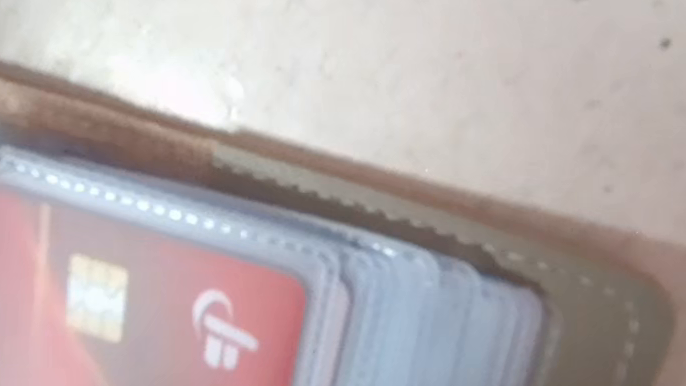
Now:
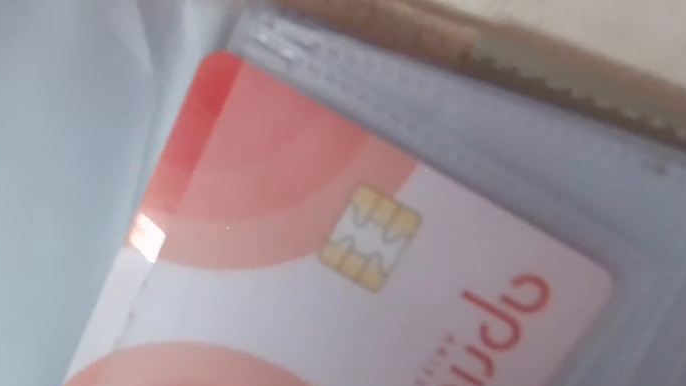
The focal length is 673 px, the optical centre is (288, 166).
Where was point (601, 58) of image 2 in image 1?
[326, 152]
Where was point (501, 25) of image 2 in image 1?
[240, 131]
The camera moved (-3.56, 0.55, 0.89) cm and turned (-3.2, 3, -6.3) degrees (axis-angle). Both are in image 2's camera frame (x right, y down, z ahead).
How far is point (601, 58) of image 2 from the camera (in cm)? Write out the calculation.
Match in image 1: (326, 152)
Lens distortion: small
Without the rotation = (326, 152) rotated by (3.2, -3, 6.3) degrees = (294, 117)
Disparity in x = 294 − 601 = -307 px
Pixels from centre = 294 − 288 = 6 px
Depth = (focal length × move right − pixels from centre × move ahead) / disparity = (673 × (-3.56) − 6 × 0.89) / (-307) = (-2395.88 − 5.34) / (-307) = -2401.22 / (-307) = 7.8 cm
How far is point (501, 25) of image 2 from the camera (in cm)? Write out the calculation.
Match in image 1: (240, 131)
Lens distortion: small, but non-square pixels can throw off triangulation
Depth by eye ≈ 8.0 cm
